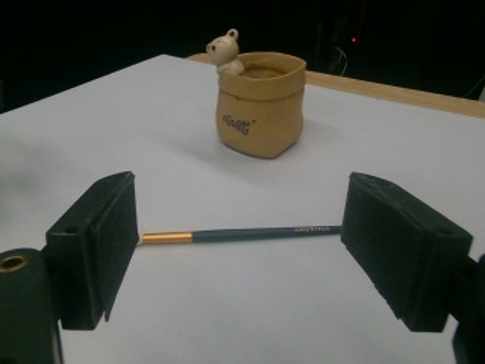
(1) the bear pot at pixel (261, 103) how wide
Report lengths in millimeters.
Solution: 76 mm
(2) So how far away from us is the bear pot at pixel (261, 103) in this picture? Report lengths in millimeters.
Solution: 274 mm
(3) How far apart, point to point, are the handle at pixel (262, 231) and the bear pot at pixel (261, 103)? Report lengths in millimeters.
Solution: 110 mm
